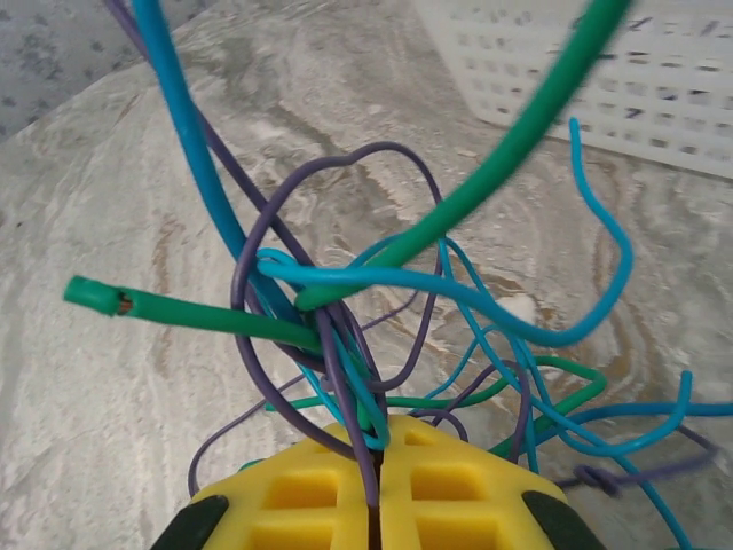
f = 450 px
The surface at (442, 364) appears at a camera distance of 176 millimeters.
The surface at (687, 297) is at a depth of 164 millimeters.
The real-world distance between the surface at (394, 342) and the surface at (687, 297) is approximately 112 millimeters.
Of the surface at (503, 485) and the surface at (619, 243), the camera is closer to the surface at (503, 485).
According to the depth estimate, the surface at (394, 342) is 189 millimeters from the camera.
